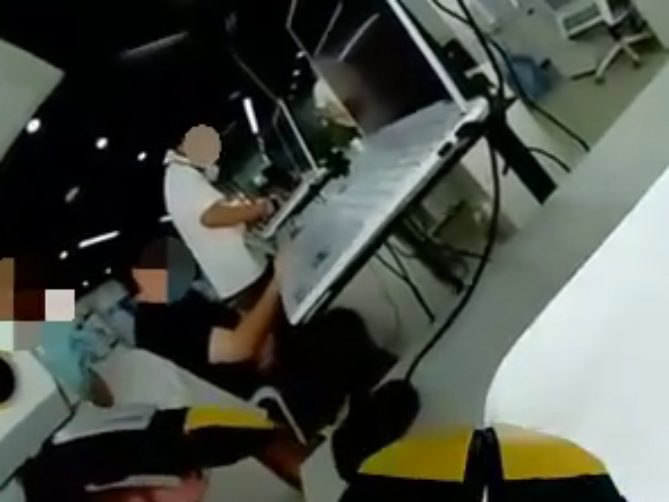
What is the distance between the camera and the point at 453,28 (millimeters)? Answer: 3736 mm
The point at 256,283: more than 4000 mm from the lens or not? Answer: No
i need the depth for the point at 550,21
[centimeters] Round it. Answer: 284 cm
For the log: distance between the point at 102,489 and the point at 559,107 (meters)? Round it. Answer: 3.44 m
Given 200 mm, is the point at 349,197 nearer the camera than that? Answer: No
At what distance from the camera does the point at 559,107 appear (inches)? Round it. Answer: 117 in
